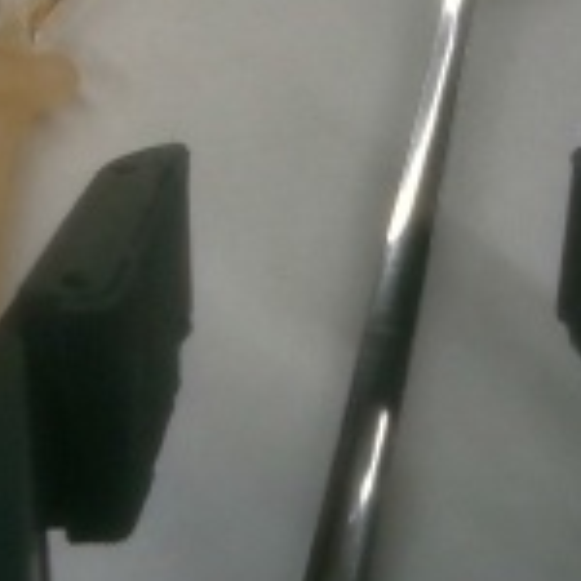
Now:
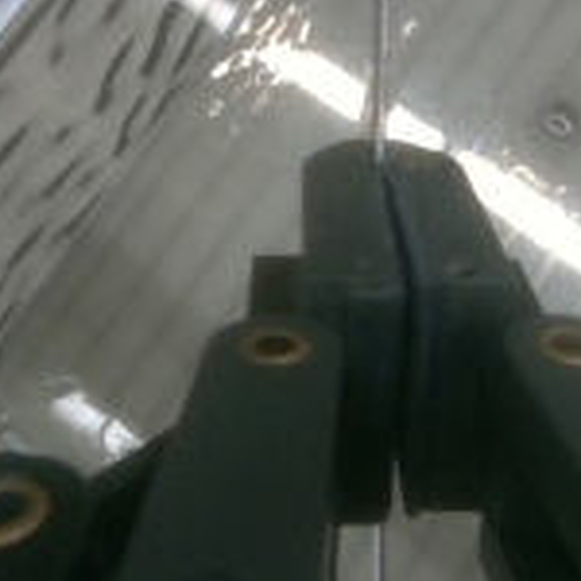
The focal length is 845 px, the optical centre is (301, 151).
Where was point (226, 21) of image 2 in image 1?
out of view
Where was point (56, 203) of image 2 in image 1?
out of view
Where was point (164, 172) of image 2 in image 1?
out of view
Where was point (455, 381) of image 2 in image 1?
on the gripper
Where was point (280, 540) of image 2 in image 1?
on the gripper
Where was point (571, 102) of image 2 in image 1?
out of view
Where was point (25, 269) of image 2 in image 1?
out of view
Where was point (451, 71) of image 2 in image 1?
out of view
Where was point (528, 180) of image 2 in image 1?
out of view
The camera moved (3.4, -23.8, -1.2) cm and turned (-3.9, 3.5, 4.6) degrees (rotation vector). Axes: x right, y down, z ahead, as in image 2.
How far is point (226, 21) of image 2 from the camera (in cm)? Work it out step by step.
Match in image 1: out of view, so can't triangulate
Estimated depth: about 19.1 cm
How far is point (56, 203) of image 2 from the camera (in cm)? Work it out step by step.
Match in image 1: out of view, so can't triangulate
Estimated depth: about 17.0 cm
